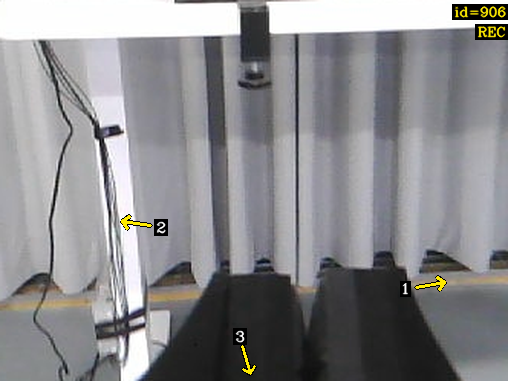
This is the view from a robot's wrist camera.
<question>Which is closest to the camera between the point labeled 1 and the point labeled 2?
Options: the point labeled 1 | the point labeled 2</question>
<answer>the point labeled 2</answer>
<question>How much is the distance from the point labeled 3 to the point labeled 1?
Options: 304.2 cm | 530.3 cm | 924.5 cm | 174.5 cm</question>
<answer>174.5 cm</answer>
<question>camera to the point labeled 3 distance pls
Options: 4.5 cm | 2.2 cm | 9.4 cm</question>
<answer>9.4 cm</answer>
